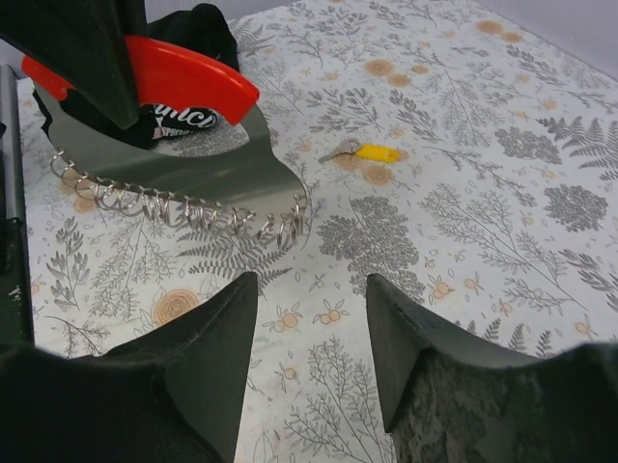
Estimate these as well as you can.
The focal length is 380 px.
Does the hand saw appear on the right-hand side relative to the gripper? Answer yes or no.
No
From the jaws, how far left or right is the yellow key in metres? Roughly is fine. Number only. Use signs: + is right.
+0.06
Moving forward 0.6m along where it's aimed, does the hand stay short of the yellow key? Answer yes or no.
No
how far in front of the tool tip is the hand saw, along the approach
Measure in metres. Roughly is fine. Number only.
0.05
